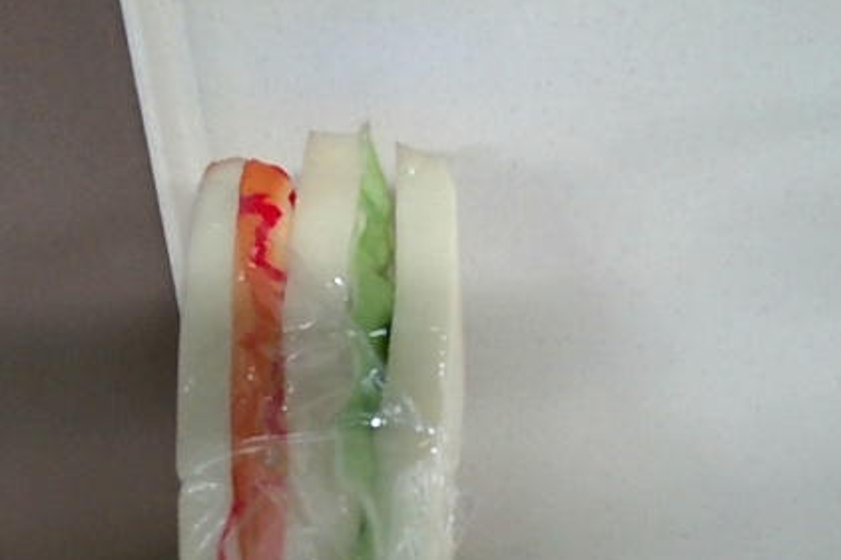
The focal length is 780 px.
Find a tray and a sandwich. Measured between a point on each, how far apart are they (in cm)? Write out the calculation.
Tray: at (704, 270), depth: about 19.3 cm
Sandwich: at (319, 467), depth: about 11.2 cm
Difference in the image plane: about 9.0 cm
Depth difference = 19.3 - 11.2 = 8.1 cm
Total distance = sqrt(difference in the image plane^2 + depth difference^2) = sqrt(9.0^2 + 8.1^2) = 12.1 cm
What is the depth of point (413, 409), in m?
0.116
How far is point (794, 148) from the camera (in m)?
0.188
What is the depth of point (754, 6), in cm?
18.3
